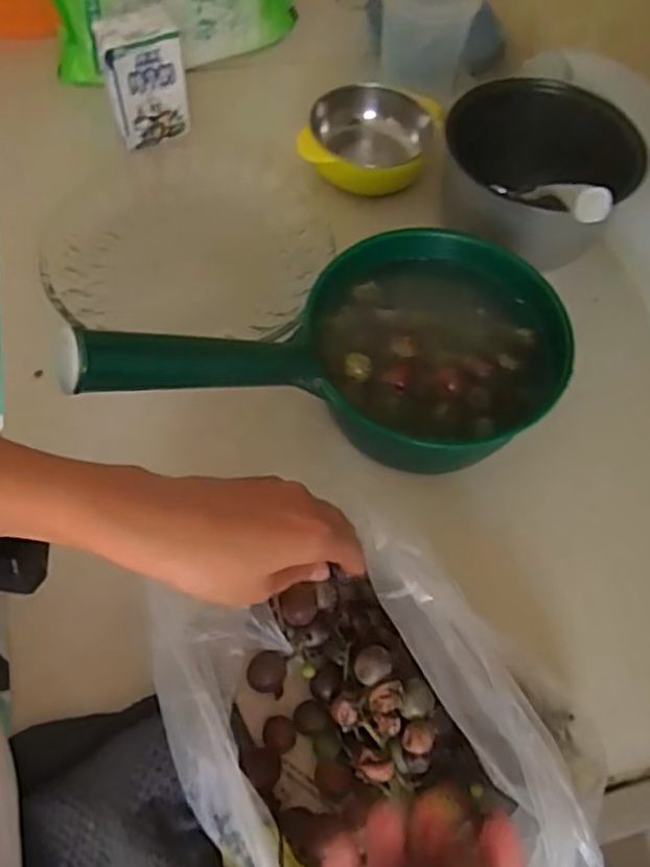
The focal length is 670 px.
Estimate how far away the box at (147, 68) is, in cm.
61.6
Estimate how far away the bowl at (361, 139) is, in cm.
64.4
